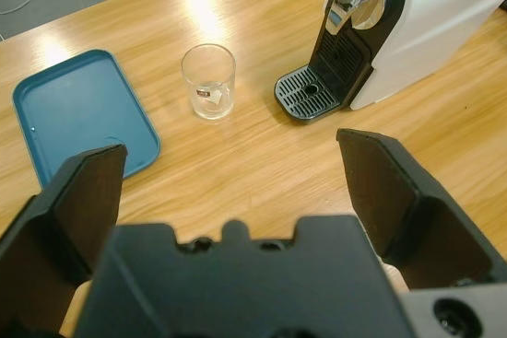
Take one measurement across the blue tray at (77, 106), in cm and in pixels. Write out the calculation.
Real size ≈ 17.1 cm
Edges: (29, 148), (138, 100)
Size in pixels = sqrt((138 - 29)^2 + (148 - 100)^2) = 119 px
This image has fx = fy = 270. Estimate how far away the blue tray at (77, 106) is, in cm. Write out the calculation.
Depth = focal length * real size / size in pixels = 270 * 17.1 / 119 = 38.8 cm
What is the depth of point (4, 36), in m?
1.46
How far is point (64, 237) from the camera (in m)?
0.08
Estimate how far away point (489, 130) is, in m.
0.41
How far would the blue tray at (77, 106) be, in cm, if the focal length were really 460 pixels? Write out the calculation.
Depth = focal length * real size / size in pixels = 460 * 17.1 / 119 = 66.1 cm
